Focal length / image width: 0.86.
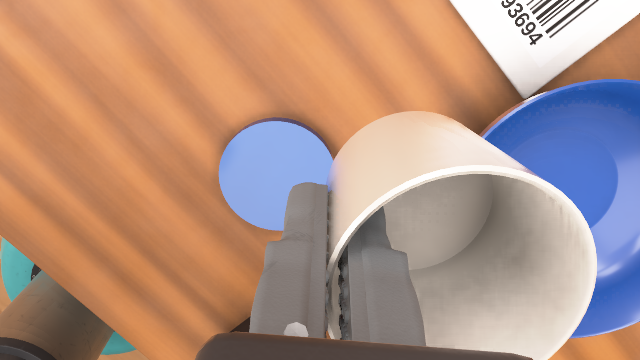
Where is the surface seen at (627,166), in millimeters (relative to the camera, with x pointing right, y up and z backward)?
(215, 9, -387)

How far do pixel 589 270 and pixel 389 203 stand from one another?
0.211 ft

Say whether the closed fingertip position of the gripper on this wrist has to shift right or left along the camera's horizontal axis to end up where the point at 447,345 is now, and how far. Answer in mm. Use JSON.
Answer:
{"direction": "right", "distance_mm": 32}

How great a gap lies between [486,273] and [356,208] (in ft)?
0.221

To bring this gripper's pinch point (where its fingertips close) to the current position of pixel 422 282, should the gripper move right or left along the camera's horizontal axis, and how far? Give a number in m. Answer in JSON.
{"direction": "right", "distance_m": 0.030}

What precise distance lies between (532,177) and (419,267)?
7.6cm

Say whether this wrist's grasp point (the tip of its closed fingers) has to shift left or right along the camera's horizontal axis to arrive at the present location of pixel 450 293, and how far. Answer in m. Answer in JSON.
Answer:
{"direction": "right", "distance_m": 0.037}

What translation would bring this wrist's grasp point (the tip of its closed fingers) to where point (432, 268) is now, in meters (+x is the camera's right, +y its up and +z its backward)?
(0.034, -0.021, -0.019)

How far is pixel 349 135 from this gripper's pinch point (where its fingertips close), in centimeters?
22.9

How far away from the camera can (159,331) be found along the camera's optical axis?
0.459 meters

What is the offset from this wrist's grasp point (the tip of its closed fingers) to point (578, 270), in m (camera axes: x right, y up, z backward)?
(0.059, -0.013, 0.032)

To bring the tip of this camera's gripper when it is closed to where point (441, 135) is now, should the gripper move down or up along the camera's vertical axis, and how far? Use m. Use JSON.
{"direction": "up", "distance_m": 0.021}

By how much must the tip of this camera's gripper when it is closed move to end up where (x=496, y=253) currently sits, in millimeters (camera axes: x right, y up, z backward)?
(51, -14, -4)

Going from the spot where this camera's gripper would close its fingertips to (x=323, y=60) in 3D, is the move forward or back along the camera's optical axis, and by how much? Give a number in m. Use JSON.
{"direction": "forward", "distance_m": 0.205}

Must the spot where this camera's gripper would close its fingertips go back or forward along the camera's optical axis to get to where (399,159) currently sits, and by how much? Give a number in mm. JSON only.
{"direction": "back", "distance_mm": 35}

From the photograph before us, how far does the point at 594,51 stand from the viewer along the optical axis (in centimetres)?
36.8

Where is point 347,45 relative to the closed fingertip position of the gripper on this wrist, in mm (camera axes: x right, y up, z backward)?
(14, 99, -201)

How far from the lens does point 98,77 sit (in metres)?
0.381

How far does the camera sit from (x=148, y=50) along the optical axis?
1.226ft

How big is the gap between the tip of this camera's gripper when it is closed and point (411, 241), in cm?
3.3
